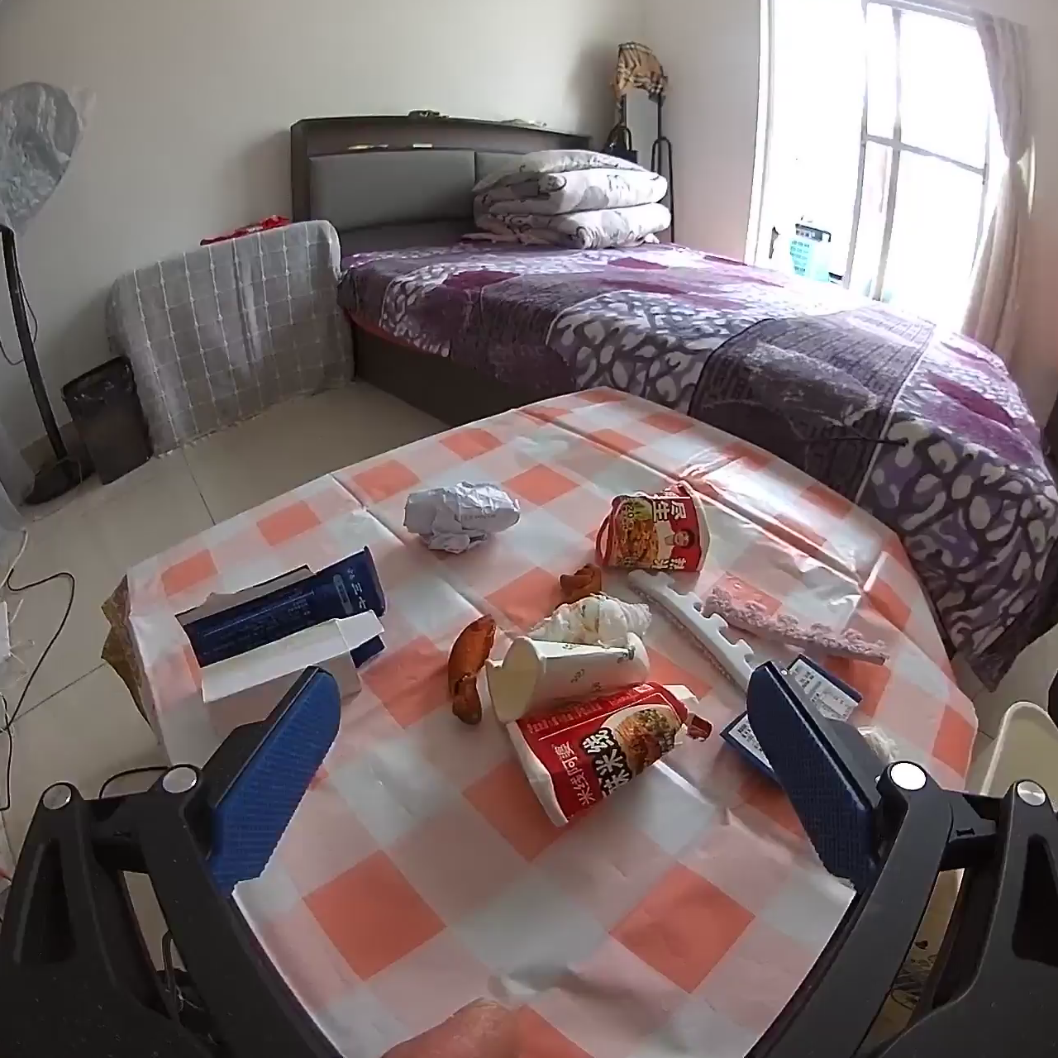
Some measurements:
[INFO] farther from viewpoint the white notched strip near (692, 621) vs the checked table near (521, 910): white notched strip
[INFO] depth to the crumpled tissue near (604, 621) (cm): 33.2
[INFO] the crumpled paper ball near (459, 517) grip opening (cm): 5.4
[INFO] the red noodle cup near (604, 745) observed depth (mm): 235
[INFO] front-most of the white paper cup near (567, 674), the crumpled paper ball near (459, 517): white paper cup
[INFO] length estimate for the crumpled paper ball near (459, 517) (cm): 9.2
